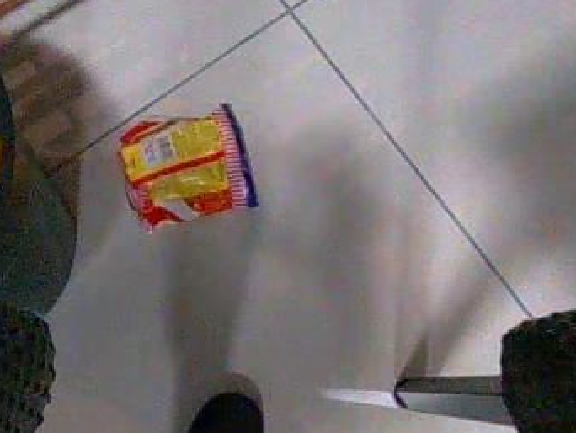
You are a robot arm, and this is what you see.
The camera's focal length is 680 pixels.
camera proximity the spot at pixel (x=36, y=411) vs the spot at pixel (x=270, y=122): spot at pixel (x=36, y=411)
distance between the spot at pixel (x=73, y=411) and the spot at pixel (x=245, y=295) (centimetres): 18.9
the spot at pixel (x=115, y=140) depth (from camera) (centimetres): 64.5
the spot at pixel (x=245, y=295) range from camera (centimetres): 62.2
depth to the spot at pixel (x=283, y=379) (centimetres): 60.9
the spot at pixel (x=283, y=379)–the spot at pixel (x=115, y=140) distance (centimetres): 27.4
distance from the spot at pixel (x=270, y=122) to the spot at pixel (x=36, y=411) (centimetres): 57.9
